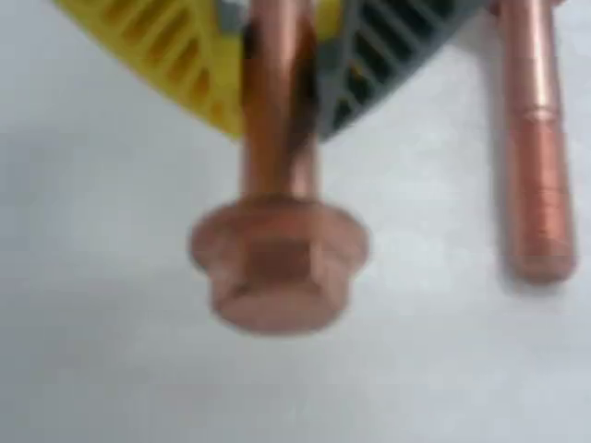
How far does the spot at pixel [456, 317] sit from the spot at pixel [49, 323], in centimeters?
16.5 cm
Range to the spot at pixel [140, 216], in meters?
0.147 m
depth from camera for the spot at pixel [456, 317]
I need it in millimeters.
168 mm
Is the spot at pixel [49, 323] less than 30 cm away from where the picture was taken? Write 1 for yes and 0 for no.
1
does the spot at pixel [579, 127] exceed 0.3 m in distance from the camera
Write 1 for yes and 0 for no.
0
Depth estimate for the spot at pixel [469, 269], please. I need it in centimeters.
15.6 cm
